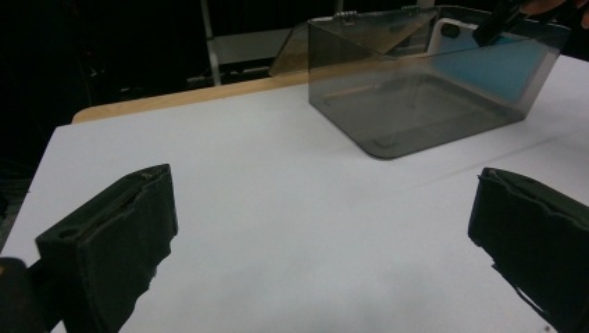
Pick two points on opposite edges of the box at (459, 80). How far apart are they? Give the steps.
True span ≈ 26.0 cm
Edges: (308, 88), (547, 76)
Span in the image = √((547 - 308)² + (88 - 76)²) = 239 px
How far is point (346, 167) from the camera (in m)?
0.286
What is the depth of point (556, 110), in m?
0.375
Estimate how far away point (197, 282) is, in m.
0.192
